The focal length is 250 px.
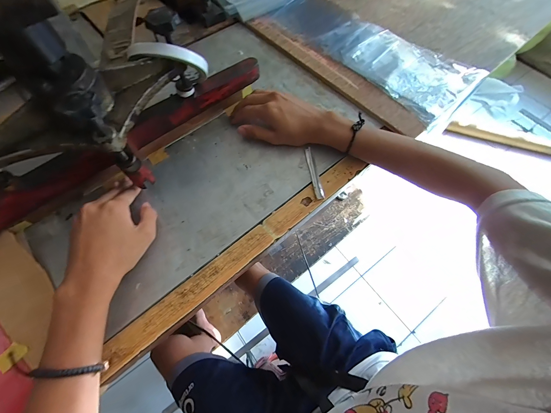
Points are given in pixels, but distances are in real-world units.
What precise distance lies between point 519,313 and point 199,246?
367 mm

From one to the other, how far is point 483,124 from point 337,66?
183.0 centimetres

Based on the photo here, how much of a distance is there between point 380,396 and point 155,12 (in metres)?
0.550

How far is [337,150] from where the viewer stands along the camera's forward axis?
0.374 meters

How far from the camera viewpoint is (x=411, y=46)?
19.03 inches

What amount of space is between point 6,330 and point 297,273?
0.990 meters

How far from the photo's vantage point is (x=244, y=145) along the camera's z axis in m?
0.398

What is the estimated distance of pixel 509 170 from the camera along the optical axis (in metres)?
1.627

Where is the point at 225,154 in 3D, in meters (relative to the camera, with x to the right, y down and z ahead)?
(-0.079, -0.083, 0.390)

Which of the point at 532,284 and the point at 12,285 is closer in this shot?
the point at 532,284

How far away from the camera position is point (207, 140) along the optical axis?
15.80 inches

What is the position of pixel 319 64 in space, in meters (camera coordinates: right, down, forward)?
(0.083, -0.269, 0.465)

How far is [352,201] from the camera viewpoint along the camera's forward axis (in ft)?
4.258

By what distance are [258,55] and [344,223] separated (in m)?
0.925

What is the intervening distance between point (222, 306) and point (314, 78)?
96.4cm

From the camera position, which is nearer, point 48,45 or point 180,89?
point 180,89

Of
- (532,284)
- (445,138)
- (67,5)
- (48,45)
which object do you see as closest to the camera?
(532,284)

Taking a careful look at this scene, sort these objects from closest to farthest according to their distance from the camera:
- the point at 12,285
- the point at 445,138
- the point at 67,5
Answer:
the point at 12,285, the point at 67,5, the point at 445,138

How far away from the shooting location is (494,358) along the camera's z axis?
25.1 centimetres

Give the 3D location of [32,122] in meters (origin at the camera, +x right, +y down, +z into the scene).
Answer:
(-0.247, -0.086, 0.251)

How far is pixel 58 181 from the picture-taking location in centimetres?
31.5

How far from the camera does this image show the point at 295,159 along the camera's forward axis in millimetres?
383

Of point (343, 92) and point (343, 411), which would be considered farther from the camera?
point (343, 92)
